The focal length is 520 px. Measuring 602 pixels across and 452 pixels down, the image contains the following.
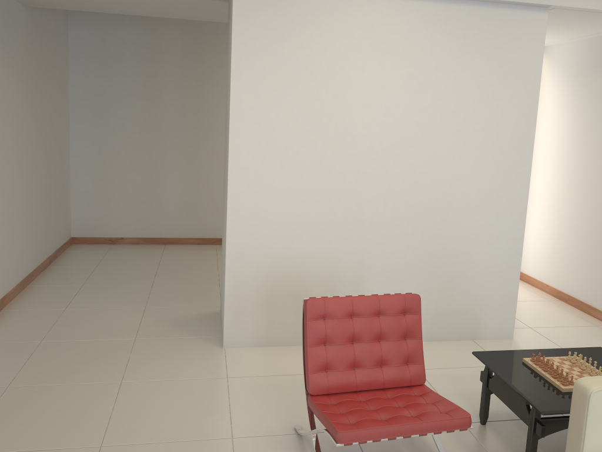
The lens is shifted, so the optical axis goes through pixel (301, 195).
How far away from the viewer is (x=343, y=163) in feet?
13.2

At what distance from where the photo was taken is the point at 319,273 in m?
4.11

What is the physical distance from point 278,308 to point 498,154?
7.12ft

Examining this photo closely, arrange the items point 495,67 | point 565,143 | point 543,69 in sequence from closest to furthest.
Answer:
1. point 495,67
2. point 565,143
3. point 543,69

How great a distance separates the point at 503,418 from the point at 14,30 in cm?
512

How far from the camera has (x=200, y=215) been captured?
24.0ft

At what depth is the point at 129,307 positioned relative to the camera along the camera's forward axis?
4.83 metres

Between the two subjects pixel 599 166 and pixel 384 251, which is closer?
pixel 384 251

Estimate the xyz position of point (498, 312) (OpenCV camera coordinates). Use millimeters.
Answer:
(1692, 1000, 4452)

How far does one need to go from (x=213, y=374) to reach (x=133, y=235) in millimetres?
4005

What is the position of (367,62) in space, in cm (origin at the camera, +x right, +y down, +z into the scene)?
(51, -101, 394)

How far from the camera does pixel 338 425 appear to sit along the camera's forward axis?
2.39 m

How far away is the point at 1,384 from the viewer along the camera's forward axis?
3368 mm

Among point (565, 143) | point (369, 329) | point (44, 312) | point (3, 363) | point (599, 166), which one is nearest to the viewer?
point (369, 329)

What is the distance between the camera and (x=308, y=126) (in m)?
3.93

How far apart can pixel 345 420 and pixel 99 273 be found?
4157 mm

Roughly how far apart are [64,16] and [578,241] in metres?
6.51

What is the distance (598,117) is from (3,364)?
5.60 metres

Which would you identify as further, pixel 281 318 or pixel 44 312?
pixel 44 312

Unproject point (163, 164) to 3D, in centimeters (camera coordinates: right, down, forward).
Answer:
(-189, -42, 713)

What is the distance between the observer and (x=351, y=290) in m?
4.18

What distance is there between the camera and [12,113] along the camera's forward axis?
480cm

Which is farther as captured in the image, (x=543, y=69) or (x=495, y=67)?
(x=543, y=69)
